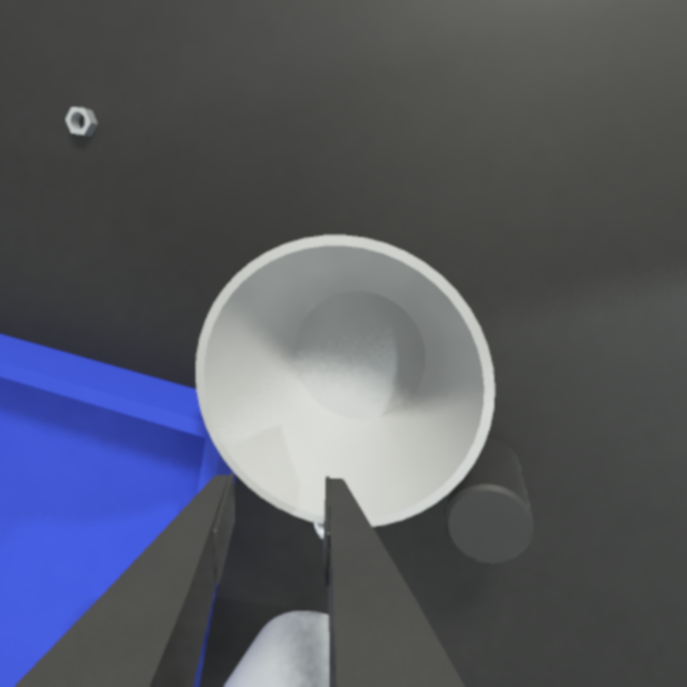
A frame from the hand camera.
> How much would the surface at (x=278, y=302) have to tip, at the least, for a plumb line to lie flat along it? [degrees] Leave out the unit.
25
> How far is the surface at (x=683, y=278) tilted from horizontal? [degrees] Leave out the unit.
0
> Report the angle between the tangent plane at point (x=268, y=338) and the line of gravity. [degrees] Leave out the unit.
25
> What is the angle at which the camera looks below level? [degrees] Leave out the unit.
73
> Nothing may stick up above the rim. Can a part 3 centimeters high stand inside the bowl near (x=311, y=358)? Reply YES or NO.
YES
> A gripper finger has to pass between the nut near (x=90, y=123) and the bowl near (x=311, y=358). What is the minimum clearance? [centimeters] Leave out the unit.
10
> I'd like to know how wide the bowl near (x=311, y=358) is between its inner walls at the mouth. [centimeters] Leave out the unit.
9
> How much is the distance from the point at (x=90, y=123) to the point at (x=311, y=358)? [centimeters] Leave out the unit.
13
